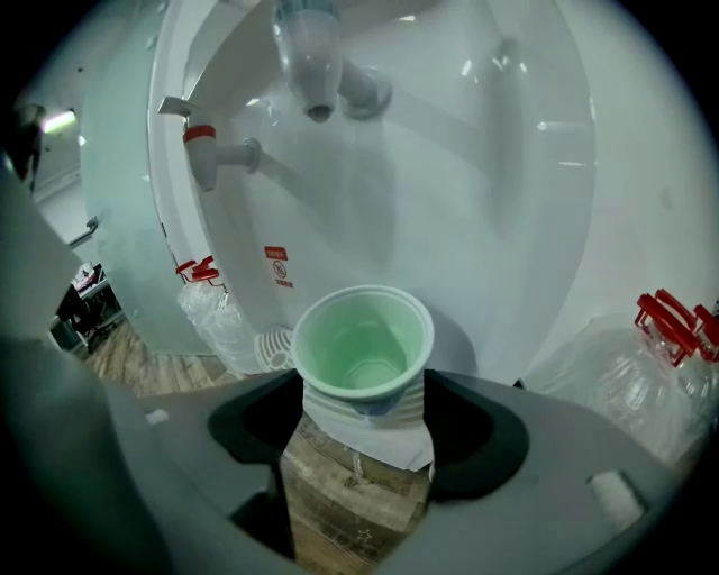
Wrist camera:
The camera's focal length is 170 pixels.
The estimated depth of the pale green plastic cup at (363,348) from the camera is 10.3 centimeters.
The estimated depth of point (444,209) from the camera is 7.5 centimeters.
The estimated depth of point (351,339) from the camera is 10.0 centimeters.
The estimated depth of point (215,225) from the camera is 14.8 centimeters.
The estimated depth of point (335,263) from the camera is 12.8 centimeters.
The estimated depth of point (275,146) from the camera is 9.8 centimeters.
